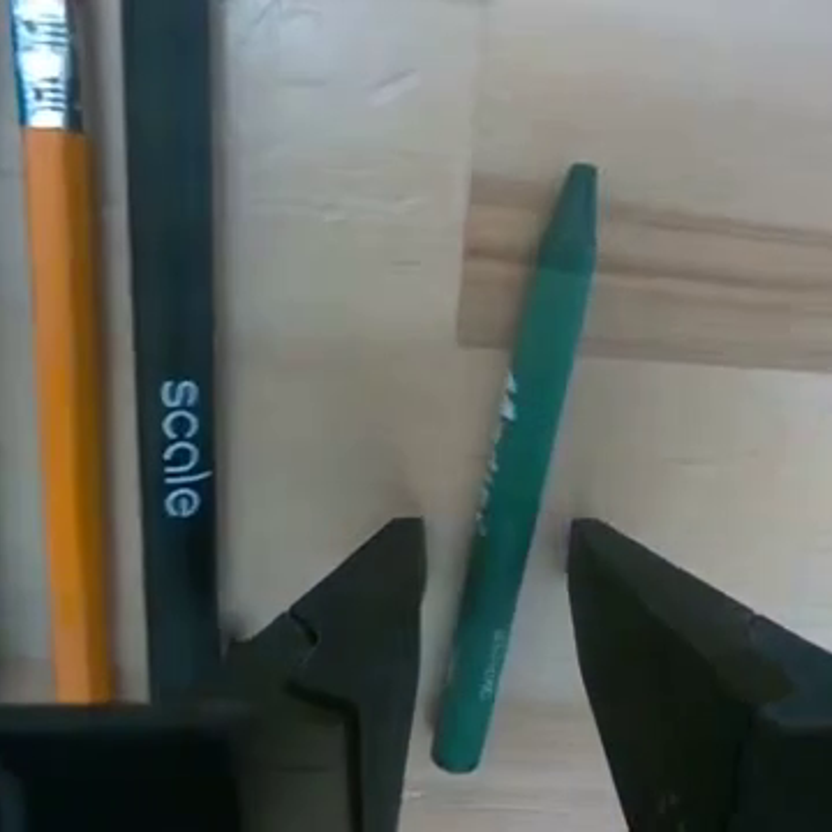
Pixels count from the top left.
> Is the teal pen at pixel column 551, row 322 located up or down from the orange pencil at pixel column 58, row 160, as seen in the picture?
down
> For the teal pen at pixel column 551, row 322 to end up at the orange pencil at pixel column 58, row 160, does it shift right or left?
left
